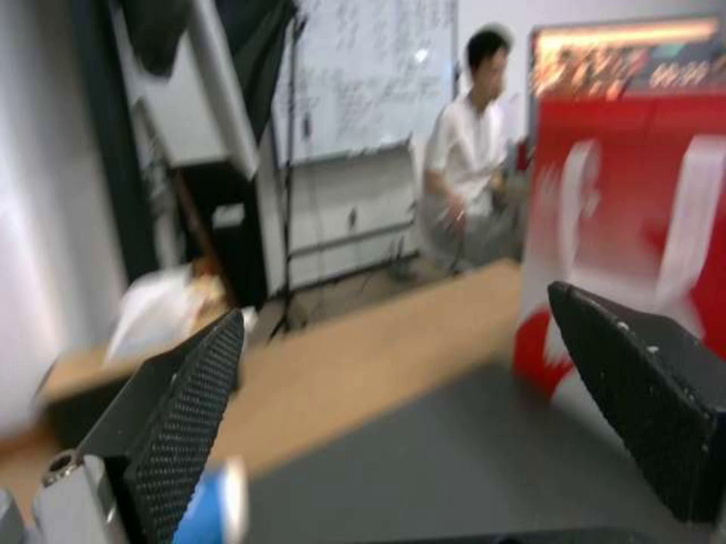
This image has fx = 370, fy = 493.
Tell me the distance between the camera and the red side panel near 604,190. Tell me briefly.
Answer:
Approximately 0.36 metres.
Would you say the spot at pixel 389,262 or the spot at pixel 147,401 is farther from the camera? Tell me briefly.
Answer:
The spot at pixel 389,262, by depth.
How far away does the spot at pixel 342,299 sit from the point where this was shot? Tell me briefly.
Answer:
The depth is 2.71 metres.
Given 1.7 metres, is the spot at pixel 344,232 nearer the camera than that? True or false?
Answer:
false
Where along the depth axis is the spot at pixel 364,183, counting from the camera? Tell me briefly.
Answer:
The camera is 2.89 metres from the spot at pixel 364,183.
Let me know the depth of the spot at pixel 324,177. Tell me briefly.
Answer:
Roughly 2.74 metres from the viewpoint.
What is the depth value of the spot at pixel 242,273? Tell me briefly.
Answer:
Depth: 2.67 metres.
